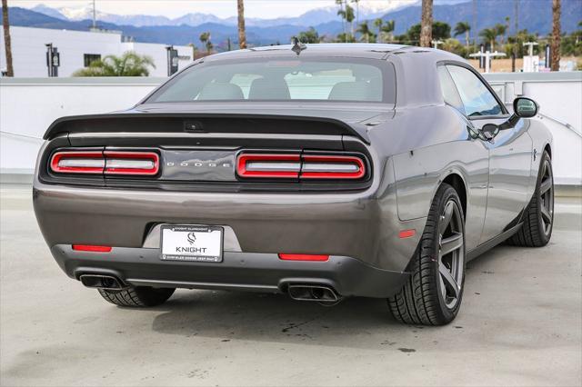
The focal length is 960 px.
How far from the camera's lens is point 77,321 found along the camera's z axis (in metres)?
5.33

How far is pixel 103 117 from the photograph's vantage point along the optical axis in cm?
446

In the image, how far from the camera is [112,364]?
4.45 metres

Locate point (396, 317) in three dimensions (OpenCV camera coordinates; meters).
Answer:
(0.55, 0.65, 5.00)

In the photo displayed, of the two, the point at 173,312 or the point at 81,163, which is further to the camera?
the point at 173,312

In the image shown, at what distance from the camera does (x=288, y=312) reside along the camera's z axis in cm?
542

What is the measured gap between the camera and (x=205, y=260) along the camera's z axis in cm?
432

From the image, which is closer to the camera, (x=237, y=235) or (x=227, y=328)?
(x=237, y=235)

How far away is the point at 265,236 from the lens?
13.8 feet

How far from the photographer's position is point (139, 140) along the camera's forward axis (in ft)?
14.4

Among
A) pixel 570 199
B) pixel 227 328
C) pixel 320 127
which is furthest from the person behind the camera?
pixel 570 199

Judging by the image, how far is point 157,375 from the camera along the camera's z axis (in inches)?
167

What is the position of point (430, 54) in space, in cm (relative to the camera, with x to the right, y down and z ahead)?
(82, -82, 566)

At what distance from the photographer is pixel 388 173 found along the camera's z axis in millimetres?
4191

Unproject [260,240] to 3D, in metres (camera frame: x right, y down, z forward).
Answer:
(-0.13, 0.21, 4.22)

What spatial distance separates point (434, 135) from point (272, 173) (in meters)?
1.05

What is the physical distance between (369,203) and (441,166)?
2.86ft

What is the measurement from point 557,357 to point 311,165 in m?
1.48

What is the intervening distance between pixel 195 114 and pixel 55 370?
134 centimetres

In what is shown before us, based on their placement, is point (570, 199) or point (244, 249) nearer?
point (244, 249)

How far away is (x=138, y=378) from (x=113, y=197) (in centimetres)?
83

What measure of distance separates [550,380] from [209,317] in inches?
78.6

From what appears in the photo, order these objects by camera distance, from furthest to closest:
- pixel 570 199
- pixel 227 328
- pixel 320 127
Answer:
pixel 570 199, pixel 227 328, pixel 320 127
